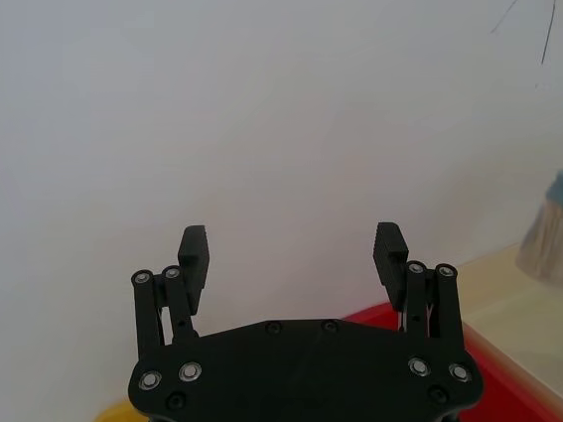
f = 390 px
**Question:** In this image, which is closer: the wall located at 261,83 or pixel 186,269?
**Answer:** Pixel 186,269 is closest.

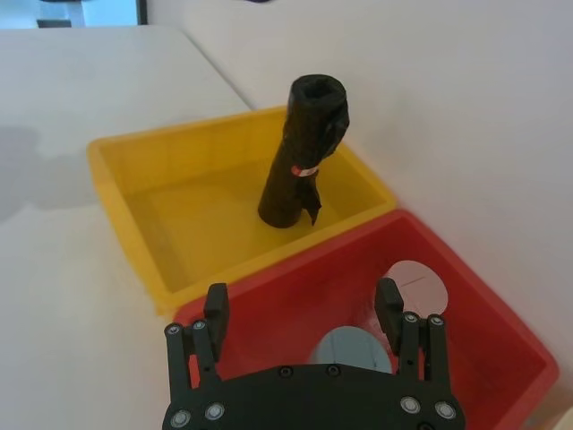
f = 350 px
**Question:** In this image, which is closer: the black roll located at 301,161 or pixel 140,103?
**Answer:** The black roll located at 301,161 is closest.

